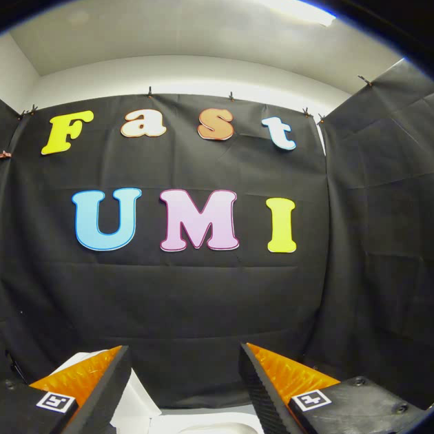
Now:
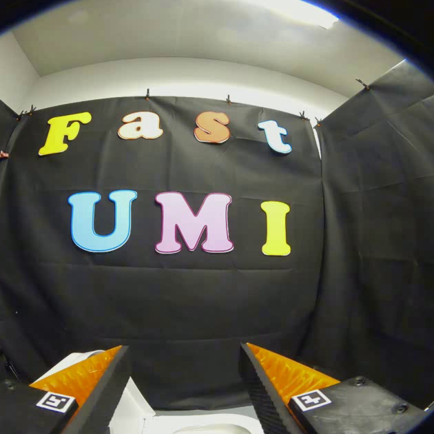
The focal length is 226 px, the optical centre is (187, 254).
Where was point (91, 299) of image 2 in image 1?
[97, 298]
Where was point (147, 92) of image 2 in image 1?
[149, 90]
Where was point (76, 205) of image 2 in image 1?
[80, 204]
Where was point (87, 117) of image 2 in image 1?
[89, 116]
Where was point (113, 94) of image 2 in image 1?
[115, 92]
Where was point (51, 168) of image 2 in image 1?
[54, 167]
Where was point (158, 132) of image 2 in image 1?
[162, 130]
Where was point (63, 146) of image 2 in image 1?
[66, 145]
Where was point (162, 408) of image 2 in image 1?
[167, 407]
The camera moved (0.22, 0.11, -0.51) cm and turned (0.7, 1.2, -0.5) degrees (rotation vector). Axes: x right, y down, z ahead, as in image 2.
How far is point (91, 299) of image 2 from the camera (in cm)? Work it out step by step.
Match in image 1: (97, 298)
Lens distortion: too large to triangulate
Depth ≈ 92.0 cm
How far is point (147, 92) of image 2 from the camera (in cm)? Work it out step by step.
Match in image 1: (149, 90)
Lens distortion: too large to triangulate
Depth ≈ 106.2 cm
